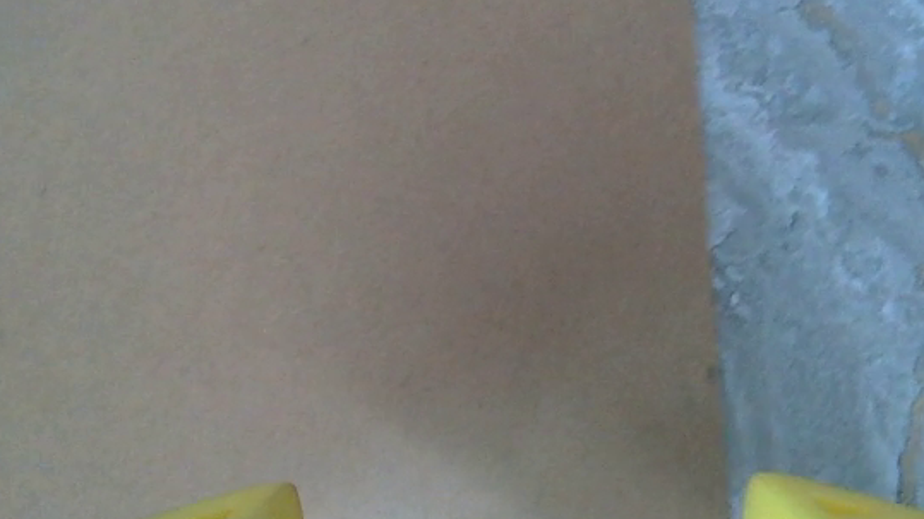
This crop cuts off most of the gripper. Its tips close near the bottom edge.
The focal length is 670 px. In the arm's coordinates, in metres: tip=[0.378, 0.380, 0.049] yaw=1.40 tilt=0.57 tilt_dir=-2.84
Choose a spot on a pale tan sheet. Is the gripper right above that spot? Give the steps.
Pale tan sheet: at (335, 161)
Spot straight below the gripper: (561, 466)
Gap right in the picture ≈ -0.042 m
Gap up in the picture ≈ 0.057 m
Picture right, in the arm's axes = (cos(yaw), sin(yaw)) = (cos(1.40), sin(1.40)) = (0.170, 0.985)
Picture up, in the arm's axes = (-sin(yaw), cos(yaw)) = (-0.985, 0.170)
Move = gap right * picture right + gap up * picture up = -0.042 * (0.170, 0.985) + 0.057 * (-0.985, 0.170) = (-0.063, -0.032) m
Goal = tip + move = (0.378, 0.380) + (-0.063, -0.032) = (0.315, 0.348) m
Length of the move = sqrt((-0.063)^2 + (-0.032)^2) = 0.071 m
Lined up (within 0.02 m)? 0.071 >= 0.02, so no
